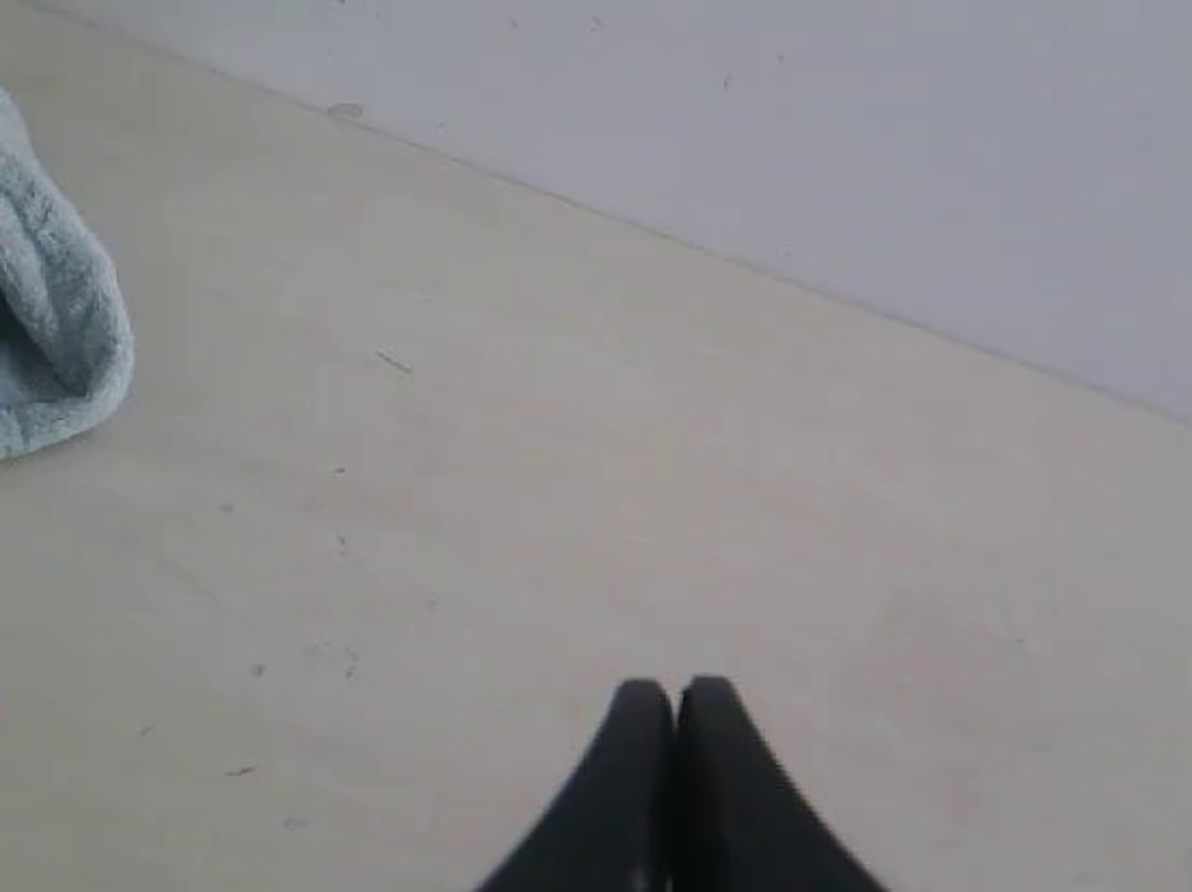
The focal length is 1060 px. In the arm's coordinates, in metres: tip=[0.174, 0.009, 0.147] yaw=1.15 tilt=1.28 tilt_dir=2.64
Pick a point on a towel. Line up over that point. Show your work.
Towel: pixel (46, 326)
Going straight down, the gripper lands: below the picture
Gap right in the picture: about -0.187 m
Gap up in the picture: about 0.251 m
Picture right, in the arm's axes = (cos(yaw), sin(yaw)) = (cos(1.15), sin(1.15)) = (0.408, 0.913)
Picture up, in the arm's axes = (-sin(yaw), cos(yaw)) = (-0.913, 0.408)
Move = gap right * picture right + gap up * picture up = -0.187 * (0.408, 0.913) + 0.251 * (-0.913, 0.408) = (-0.305, -0.068) m
New position = tip + move = (0.174, 0.009) + (-0.305, -0.068) = (-0.131, -0.059) m
Length of the move = sqrt((-0.305)^2 + (-0.068)^2) = 0.312 m
Lined up already (within 0.02 m)? 0.312 >= 0.02, so no
